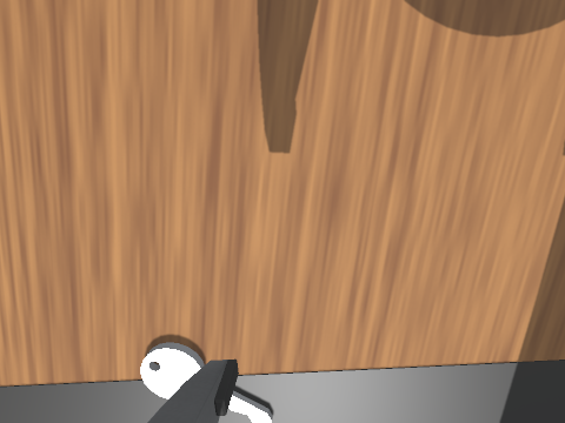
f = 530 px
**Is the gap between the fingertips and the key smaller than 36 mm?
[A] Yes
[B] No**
B

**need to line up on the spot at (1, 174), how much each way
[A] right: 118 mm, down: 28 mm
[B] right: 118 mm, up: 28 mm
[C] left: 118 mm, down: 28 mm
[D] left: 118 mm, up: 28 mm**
D

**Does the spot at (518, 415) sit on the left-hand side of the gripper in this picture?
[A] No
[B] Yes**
A

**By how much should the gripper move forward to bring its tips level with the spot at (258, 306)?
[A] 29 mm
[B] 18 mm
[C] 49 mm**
C

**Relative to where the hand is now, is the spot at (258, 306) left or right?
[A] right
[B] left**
B

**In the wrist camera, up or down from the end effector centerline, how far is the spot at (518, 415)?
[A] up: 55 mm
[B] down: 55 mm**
B

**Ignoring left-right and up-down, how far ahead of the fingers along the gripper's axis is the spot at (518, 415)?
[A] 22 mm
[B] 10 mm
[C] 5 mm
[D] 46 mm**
D

